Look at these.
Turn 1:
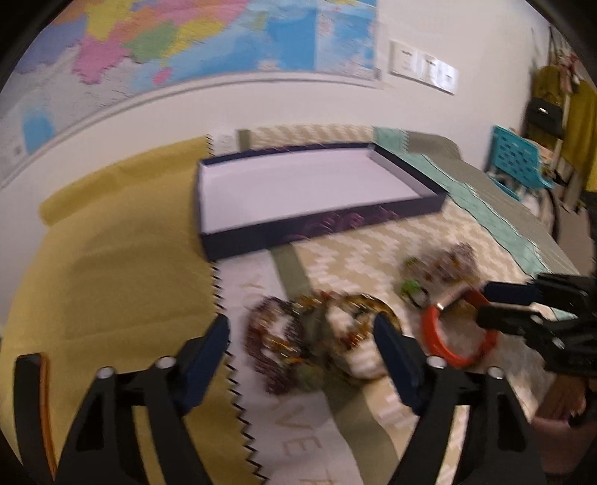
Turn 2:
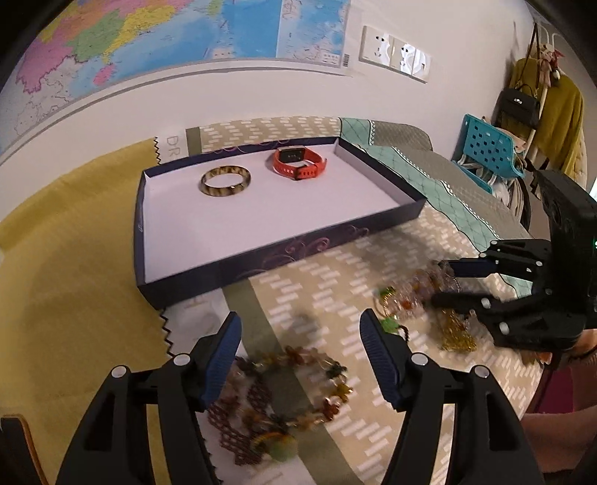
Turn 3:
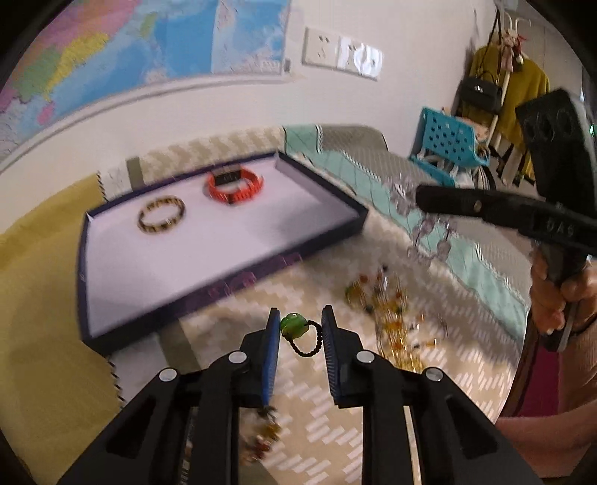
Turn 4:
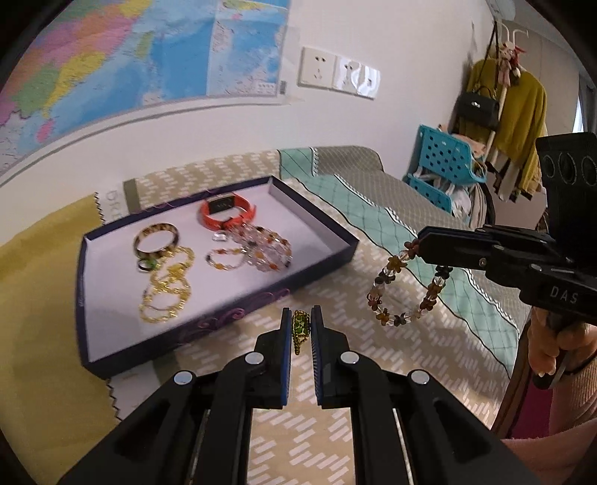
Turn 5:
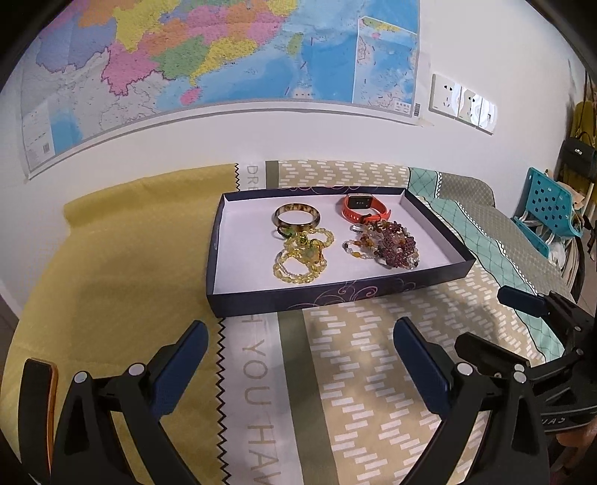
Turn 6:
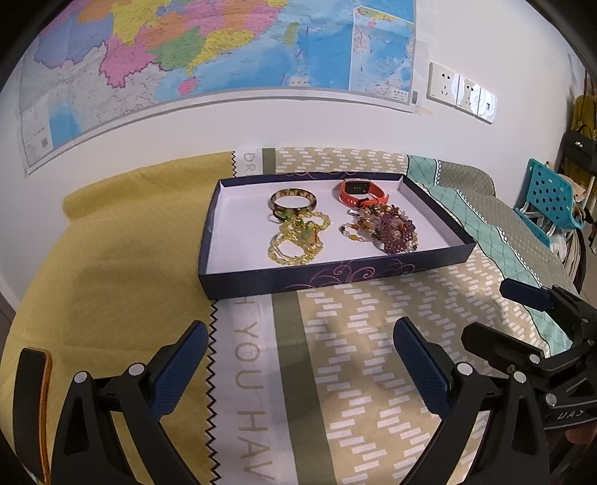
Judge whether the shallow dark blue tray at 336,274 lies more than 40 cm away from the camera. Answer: Nope
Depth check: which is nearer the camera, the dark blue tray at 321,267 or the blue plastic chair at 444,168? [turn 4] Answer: The dark blue tray
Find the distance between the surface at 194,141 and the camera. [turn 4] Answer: 31.7 cm
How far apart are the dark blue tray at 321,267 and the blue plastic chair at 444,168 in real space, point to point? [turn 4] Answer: 77.1 cm
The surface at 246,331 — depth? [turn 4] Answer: 18.9 cm
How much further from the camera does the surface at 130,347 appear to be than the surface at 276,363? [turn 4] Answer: 4.6 cm
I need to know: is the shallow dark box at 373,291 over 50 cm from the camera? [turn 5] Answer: Nope
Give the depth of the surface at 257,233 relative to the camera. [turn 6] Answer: 25.2 cm
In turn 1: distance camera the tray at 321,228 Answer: 20.8 cm
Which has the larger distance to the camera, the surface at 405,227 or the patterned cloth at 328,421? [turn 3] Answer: The surface at 405,227
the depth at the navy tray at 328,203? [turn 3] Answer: 28.8 cm
